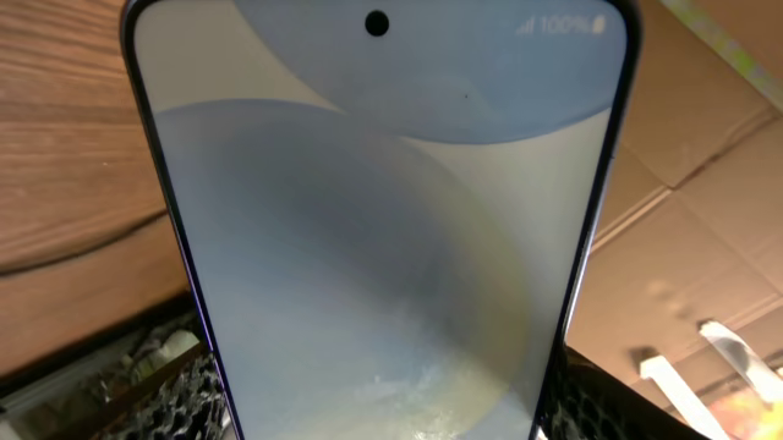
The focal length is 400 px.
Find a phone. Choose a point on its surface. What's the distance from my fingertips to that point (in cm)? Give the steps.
Where the fingertips would meet: pixel (388, 361), depth: about 9.5 cm
Phone: pixel (382, 133), depth: about 6.2 cm
Ahead = object depth - fingertip depth = 6.2 - 9.5 = -3.3 cm
Right of the fingertips: about -0.1 cm
Down from the fingertips: about -4.7 cm
Total distance = sqrt(ahead^2 + right^2 + down^2) = sqrt((-3.3)^2 + (-0.1)^2 + (-4.7)^2) = 5.7 cm
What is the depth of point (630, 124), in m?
0.804
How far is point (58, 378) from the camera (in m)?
0.378
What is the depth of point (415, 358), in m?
0.082
